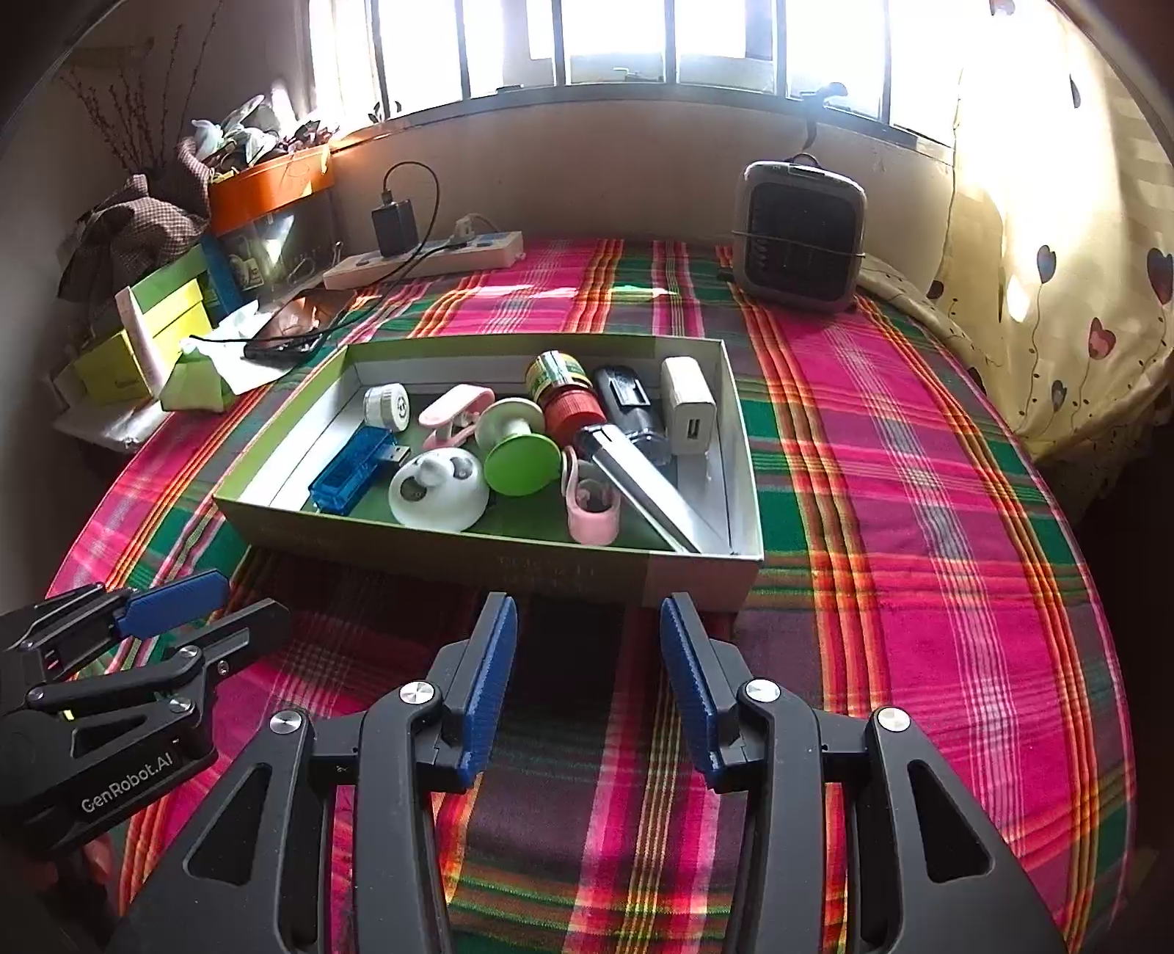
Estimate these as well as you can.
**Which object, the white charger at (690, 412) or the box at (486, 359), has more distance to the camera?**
The box

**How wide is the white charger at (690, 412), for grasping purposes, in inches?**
Approx. 1 inch

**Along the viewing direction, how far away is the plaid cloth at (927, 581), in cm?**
Approx. 16 centimetres

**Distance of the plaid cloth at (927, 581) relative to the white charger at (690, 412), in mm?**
Approx. 136 millimetres

